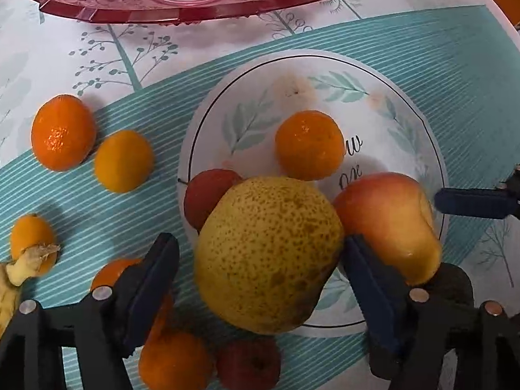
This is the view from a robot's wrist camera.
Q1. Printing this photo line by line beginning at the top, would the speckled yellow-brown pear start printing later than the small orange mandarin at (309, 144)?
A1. yes

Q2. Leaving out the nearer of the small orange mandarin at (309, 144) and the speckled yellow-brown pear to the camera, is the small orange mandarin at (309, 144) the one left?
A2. yes

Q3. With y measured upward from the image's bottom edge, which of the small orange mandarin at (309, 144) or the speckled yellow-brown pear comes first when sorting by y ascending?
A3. the speckled yellow-brown pear

